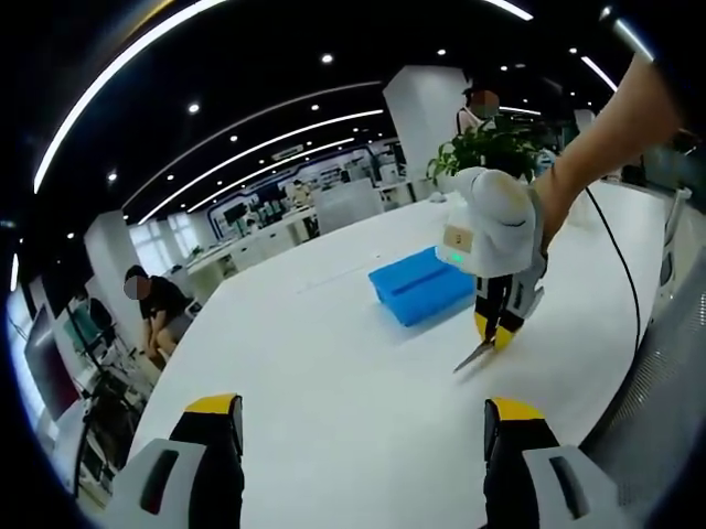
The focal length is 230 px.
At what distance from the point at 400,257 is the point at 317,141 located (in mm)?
4813

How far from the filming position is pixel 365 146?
4.466 metres

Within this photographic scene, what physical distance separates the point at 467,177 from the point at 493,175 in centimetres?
1.8

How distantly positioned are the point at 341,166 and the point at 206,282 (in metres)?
3.526

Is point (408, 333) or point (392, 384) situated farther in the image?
point (408, 333)

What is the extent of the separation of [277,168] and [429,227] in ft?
15.452

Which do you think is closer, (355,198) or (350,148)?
(355,198)

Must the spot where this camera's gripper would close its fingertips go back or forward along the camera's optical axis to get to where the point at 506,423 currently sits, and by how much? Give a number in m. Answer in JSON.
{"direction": "back", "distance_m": 0.049}

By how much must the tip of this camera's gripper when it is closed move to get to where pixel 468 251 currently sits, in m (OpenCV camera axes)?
(0.068, -0.081, 0.034)

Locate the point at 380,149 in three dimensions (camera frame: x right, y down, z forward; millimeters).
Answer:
(338, -2964, 4475)

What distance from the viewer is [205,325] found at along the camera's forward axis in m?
0.606

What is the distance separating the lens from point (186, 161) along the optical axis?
276.6 cm

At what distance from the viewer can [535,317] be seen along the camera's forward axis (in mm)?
260

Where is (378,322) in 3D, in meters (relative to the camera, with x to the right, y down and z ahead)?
(0.024, 0.062, 0.379)

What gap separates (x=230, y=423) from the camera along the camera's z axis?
0.069m

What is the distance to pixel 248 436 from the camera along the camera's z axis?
0.230m

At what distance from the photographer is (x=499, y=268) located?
0.468 feet

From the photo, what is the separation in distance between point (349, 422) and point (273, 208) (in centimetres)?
503.2

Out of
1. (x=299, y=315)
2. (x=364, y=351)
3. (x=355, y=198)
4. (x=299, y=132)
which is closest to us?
(x=364, y=351)

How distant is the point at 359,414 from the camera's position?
233 millimetres

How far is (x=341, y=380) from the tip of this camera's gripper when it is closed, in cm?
19.0

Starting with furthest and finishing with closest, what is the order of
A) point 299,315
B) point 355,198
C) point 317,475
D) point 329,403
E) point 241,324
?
point 355,198 > point 241,324 > point 299,315 > point 329,403 > point 317,475

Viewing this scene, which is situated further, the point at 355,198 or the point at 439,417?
the point at 355,198

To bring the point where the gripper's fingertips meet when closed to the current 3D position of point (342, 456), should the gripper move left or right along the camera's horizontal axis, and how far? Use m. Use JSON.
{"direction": "left", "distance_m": 0.026}

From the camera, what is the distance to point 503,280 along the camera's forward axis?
207 millimetres

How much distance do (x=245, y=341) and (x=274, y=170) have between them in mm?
4899

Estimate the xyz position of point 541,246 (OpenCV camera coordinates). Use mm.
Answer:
(148, -32, 152)
